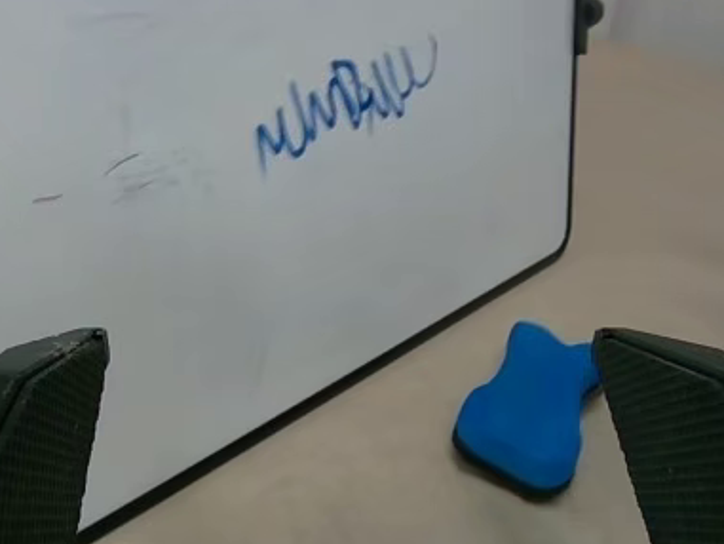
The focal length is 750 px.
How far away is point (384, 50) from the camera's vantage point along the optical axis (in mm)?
217

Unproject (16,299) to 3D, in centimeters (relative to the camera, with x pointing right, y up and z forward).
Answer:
(-6.9, -0.5, 14.3)

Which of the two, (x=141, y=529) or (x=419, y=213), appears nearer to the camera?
(x=141, y=529)

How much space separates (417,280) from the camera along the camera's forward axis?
0.251 metres

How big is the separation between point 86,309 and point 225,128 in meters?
0.054

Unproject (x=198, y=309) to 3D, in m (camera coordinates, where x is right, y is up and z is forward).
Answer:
(-0.040, -0.009, 0.181)

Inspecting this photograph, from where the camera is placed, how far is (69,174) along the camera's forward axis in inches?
5.79

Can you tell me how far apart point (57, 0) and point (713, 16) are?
848mm

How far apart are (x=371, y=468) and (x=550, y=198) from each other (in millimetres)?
150

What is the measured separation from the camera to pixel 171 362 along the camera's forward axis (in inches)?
6.98

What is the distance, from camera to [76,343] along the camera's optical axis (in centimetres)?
8.9

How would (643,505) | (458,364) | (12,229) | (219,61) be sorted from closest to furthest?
(643,505) < (12,229) < (219,61) < (458,364)

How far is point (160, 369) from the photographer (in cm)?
17.5

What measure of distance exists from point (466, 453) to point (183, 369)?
0.085 metres

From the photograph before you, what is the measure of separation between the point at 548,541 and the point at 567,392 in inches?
1.81

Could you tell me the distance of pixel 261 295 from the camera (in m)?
0.197

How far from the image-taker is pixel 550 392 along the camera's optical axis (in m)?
0.223

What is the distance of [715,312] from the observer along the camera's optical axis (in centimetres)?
30.7

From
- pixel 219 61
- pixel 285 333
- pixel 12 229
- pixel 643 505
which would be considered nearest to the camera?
pixel 643 505

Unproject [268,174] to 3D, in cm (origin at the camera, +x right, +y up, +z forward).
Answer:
(-2.4, 2.5, 19.1)

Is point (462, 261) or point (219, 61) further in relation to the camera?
point (462, 261)

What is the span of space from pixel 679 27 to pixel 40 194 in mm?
870
